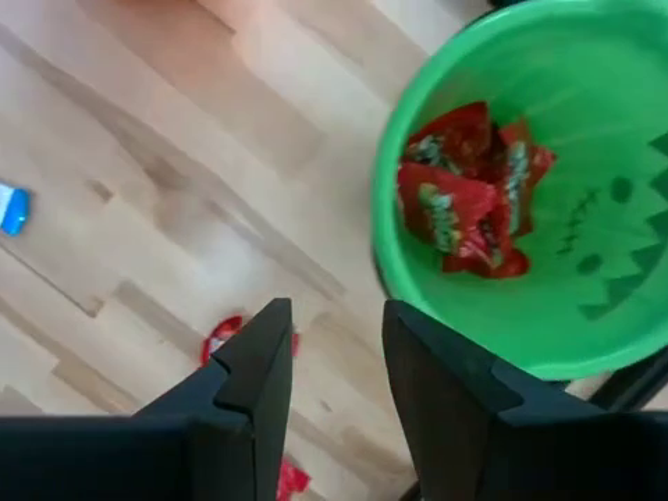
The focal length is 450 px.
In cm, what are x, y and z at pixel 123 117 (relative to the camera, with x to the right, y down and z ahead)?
(-15.1, -9.5, 31.4)

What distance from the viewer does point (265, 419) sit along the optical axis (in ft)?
0.232

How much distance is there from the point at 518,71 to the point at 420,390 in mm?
222

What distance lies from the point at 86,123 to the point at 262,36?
14.0 cm

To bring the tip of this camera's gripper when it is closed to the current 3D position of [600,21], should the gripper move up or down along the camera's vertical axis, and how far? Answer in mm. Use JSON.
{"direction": "up", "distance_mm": 114}

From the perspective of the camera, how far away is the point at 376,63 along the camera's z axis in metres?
0.318

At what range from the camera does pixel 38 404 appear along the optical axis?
343 mm

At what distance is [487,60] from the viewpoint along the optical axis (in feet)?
0.731

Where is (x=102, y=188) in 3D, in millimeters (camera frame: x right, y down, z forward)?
(-170, -45, 321)

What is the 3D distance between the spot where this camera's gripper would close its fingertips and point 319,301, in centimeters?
23.3

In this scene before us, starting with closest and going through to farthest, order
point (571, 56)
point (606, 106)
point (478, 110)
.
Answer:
point (571, 56)
point (606, 106)
point (478, 110)

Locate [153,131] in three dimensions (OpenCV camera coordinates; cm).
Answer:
(-13.0, -8.5, 31.7)

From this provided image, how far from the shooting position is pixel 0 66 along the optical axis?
30.5 cm

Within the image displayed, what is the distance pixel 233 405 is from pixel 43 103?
34.1 centimetres

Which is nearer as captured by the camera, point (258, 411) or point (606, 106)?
point (258, 411)

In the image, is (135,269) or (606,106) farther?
(135,269)

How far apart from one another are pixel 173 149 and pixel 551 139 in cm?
25.7

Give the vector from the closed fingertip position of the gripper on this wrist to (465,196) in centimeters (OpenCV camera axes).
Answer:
(7.0, -4.8, 15.0)

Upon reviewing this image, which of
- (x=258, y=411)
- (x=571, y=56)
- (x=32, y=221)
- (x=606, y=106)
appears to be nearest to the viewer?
(x=258, y=411)

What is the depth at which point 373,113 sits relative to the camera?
32.2 centimetres

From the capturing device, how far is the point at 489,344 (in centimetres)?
21.5

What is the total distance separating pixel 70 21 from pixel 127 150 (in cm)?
9.7

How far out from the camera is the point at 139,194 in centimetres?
32.3

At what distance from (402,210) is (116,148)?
0.208 m

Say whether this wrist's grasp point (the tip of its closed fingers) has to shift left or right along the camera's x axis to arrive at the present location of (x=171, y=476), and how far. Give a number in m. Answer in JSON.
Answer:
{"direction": "left", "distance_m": 0.017}

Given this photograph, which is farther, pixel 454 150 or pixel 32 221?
pixel 32 221

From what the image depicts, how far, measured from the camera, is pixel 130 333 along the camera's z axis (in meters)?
0.338
